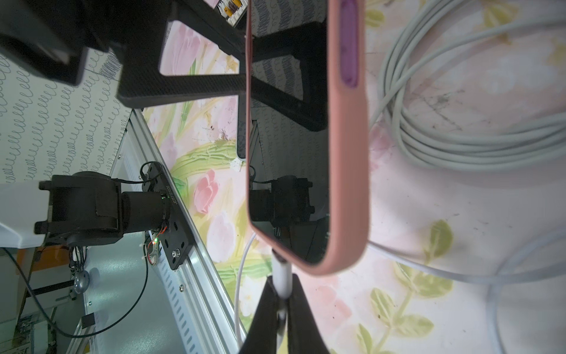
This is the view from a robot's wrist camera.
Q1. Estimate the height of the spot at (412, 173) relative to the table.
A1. 0.0 centimeters

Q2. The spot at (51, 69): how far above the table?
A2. 17.5 centimeters

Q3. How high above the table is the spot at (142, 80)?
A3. 14.8 centimeters

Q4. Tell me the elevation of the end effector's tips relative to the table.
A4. 10.1 centimeters

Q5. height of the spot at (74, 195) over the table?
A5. 12.6 centimeters

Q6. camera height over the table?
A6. 18.3 centimeters

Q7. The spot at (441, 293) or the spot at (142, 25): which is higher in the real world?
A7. the spot at (142, 25)

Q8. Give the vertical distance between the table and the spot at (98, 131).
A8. 5.1 centimeters

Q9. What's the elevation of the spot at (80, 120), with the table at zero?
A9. 8.6 centimeters

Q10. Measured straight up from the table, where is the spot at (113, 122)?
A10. 2.7 centimeters

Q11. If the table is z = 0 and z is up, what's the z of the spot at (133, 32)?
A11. 15.2 centimeters

